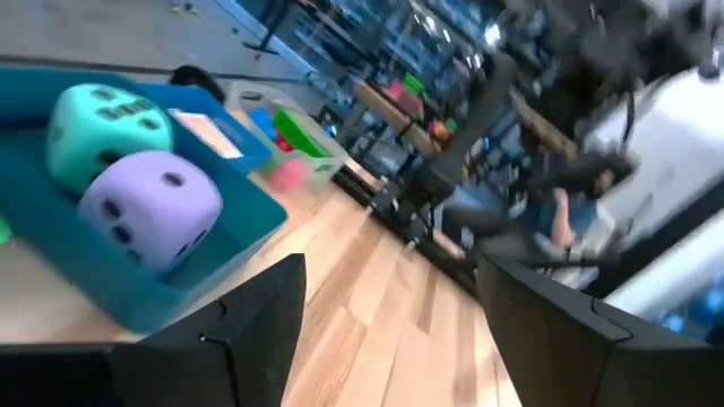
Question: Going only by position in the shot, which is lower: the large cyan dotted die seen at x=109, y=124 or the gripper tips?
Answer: The gripper tips

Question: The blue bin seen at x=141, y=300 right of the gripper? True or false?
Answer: False

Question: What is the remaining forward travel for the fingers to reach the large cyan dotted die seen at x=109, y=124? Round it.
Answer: 21 centimeters

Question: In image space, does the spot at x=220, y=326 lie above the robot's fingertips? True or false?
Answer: False

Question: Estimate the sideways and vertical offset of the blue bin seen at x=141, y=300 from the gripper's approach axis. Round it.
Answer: Left by 17 centimeters; down by 10 centimeters

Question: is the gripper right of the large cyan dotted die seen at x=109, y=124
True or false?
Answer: True

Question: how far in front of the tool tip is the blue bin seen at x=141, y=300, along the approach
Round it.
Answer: 13 centimeters

